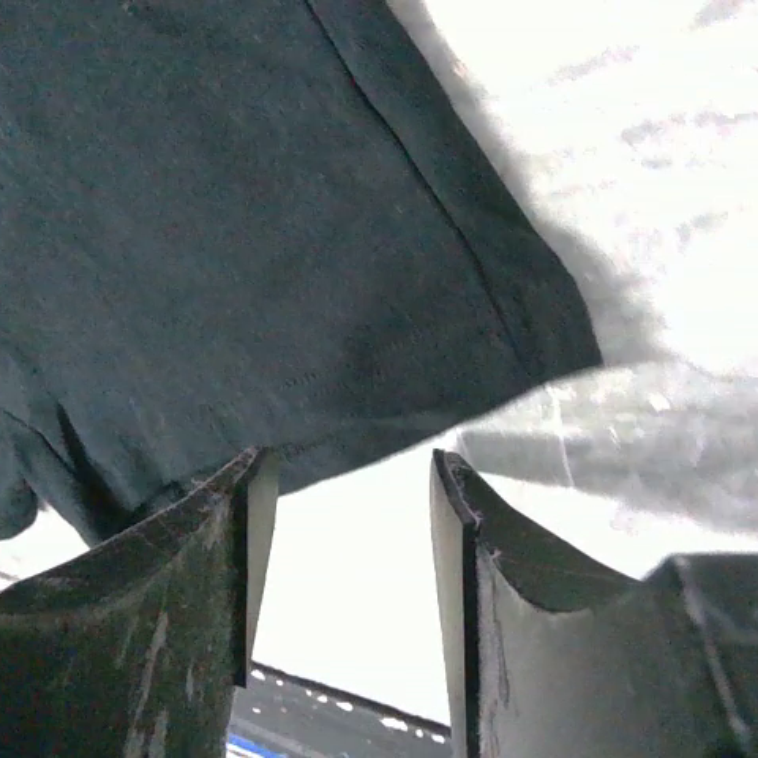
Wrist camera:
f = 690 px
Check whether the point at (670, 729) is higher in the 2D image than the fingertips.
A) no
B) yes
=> A
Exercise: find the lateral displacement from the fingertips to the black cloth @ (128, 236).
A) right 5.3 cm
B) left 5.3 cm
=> B
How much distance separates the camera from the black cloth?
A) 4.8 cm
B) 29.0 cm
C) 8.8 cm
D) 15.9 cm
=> D
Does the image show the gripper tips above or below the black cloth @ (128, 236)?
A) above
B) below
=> B
